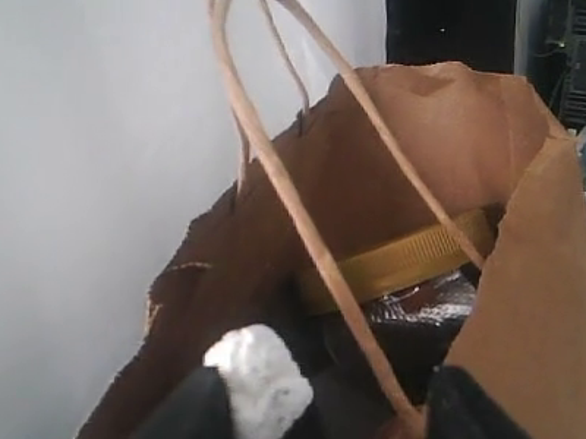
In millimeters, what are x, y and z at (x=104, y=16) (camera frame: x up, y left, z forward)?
(159, 147, 576)

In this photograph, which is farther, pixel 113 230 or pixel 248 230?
pixel 113 230

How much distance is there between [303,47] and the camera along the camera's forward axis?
0.746 metres

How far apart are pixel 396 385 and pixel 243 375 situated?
4.3 centimetres

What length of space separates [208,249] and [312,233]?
8.2 cm

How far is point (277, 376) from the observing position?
0.118m

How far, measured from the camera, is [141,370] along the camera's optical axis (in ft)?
0.567

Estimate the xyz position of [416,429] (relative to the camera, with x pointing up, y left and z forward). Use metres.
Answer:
(-0.043, -0.025, 0.147)

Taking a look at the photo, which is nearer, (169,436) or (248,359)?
(169,436)

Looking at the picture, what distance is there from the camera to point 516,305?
199 millimetres

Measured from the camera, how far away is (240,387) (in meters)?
0.114

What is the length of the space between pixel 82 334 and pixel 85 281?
0.156 feet

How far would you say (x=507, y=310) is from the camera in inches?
7.59

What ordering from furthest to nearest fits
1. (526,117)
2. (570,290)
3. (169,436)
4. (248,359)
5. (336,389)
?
(336,389) > (526,117) > (570,290) > (248,359) > (169,436)

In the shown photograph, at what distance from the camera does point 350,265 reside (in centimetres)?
30.2

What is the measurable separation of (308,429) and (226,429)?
25.6cm

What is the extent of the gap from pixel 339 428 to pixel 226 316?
125mm

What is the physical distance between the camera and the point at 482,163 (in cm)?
34.2

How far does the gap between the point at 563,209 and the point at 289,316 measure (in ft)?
0.435

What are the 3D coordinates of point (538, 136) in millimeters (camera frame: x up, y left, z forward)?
(32, -96, 281)

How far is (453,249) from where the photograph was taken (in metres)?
0.298

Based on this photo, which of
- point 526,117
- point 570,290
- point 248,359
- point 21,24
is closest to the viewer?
point 248,359

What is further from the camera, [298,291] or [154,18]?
[154,18]
